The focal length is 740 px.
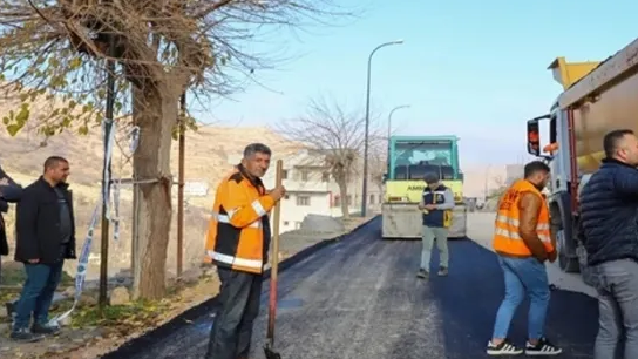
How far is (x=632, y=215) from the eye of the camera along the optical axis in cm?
402

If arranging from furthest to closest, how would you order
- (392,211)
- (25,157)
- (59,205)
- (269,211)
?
(25,157), (392,211), (59,205), (269,211)

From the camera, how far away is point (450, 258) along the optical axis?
545 inches

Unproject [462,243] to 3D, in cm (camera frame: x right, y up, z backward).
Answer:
(351, -156, -1775)

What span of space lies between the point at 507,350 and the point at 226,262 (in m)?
2.33

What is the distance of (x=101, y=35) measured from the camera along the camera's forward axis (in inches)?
296

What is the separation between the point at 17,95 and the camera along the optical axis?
25.3ft

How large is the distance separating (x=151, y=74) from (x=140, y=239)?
1831 mm

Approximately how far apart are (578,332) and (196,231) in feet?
65.5

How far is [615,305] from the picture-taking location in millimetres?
4134

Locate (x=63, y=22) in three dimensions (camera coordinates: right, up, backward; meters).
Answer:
(-2.26, 1.41, -6.84)

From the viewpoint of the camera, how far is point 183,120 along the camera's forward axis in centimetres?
943

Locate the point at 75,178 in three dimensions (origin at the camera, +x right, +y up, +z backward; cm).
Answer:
(-1285, 7, -4112)

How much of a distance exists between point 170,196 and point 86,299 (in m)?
1.40

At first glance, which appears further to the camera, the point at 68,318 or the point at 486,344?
the point at 68,318

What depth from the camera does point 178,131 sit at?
9.64 m

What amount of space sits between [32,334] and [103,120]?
2307 mm

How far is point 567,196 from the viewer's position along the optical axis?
987cm

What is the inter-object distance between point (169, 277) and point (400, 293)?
357 cm

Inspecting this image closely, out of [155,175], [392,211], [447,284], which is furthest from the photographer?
[392,211]

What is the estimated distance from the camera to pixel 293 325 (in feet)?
23.5

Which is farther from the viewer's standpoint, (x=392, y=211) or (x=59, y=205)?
(x=392, y=211)
